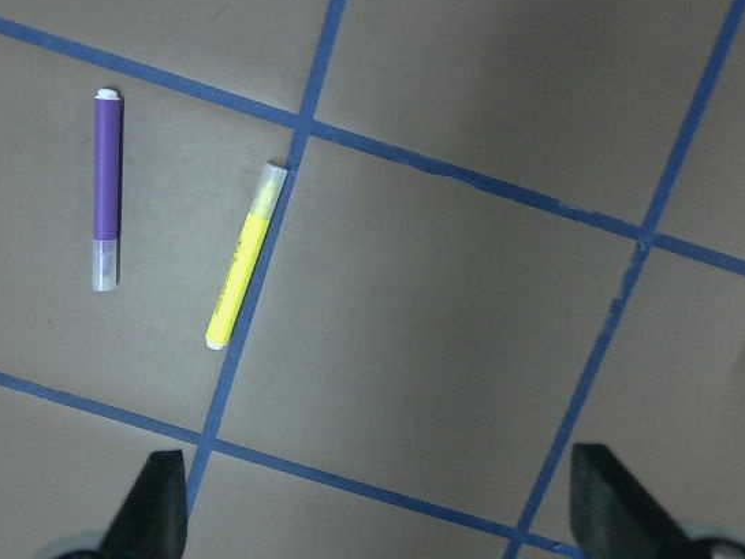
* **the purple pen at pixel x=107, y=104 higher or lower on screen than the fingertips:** higher
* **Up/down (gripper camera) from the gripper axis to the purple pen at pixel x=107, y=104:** up
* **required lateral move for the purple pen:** left
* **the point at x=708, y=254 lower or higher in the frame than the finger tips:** higher
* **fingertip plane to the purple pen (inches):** 10.0
